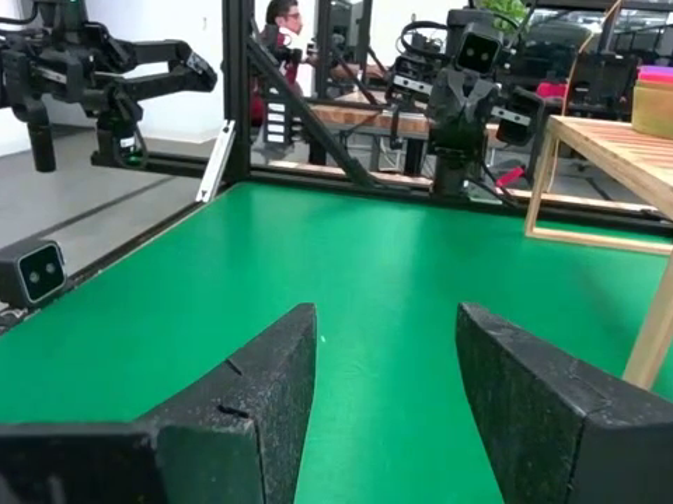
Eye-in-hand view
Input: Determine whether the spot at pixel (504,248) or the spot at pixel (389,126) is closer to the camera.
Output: the spot at pixel (504,248)
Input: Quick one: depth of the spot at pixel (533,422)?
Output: around 7.1 centimeters
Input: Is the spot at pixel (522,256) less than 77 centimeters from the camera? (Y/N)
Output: Y
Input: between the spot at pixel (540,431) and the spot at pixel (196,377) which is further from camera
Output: the spot at pixel (196,377)
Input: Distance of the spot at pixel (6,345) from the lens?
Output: around 35.8 centimeters
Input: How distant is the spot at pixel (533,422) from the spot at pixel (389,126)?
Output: around 176.0 centimeters
